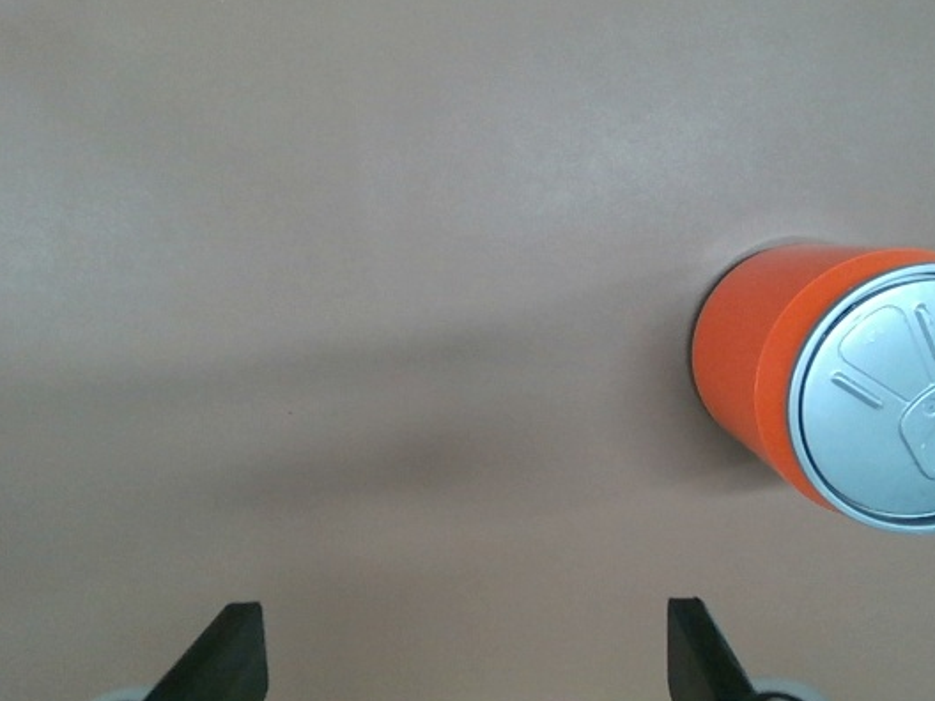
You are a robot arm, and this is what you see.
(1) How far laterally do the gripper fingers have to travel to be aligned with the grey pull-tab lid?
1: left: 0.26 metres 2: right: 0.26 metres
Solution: 2: right: 0.26 metres
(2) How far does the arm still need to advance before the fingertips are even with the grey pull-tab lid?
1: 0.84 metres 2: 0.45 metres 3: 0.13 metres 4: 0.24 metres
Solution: 4: 0.24 metres
